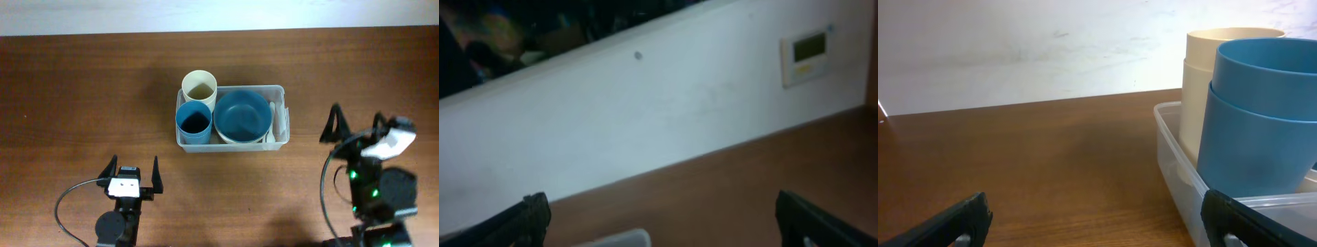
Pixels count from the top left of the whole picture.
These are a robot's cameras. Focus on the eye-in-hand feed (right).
<question>Distance, please: fingertips to the blue cup at (1262,117).</question>
<answer>roughly 12.6 cm</answer>
